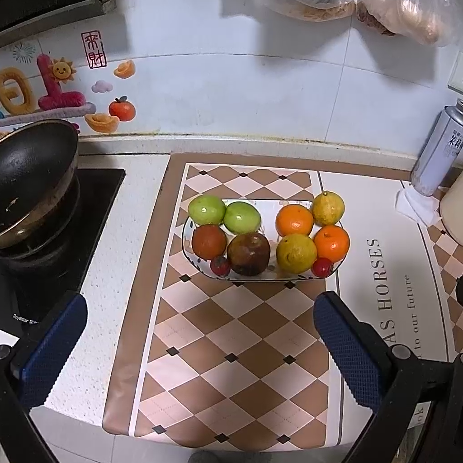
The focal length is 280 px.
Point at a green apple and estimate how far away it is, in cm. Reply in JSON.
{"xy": [243, 217], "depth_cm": 43.0}
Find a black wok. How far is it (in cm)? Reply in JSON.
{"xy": [16, 183], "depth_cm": 50.5}
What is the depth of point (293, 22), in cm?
36.3
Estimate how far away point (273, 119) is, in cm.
53.2
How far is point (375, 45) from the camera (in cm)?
35.4
